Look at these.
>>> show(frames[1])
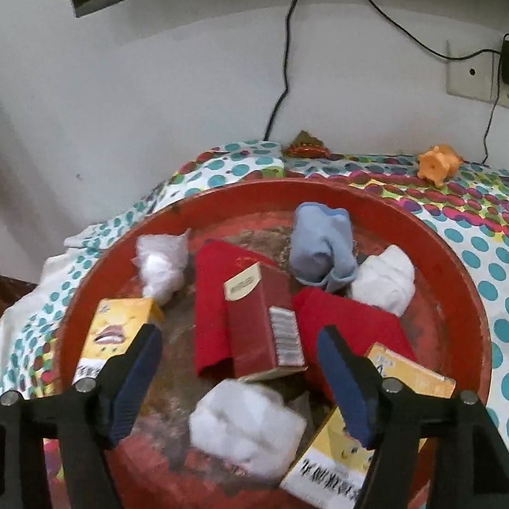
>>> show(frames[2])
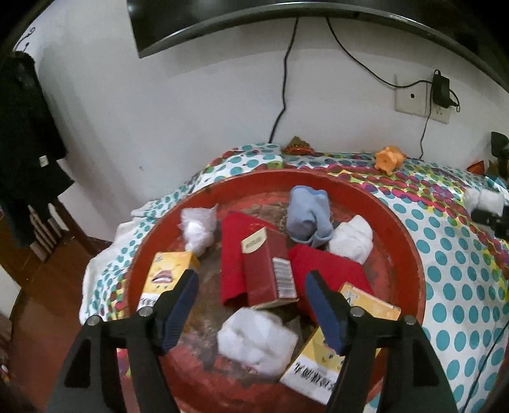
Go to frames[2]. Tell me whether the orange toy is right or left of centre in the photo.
right
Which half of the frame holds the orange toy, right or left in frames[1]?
right
